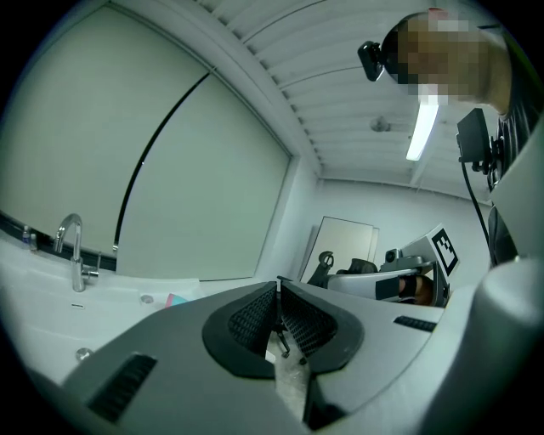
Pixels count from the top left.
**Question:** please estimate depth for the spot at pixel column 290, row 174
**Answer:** about 2.16 meters

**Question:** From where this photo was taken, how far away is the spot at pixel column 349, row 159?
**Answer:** about 2.17 meters

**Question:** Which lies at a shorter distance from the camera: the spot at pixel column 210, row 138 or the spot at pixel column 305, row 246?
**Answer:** the spot at pixel column 210, row 138

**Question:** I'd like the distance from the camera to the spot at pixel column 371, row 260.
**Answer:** about 1.73 meters

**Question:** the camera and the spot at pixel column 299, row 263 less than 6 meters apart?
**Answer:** yes

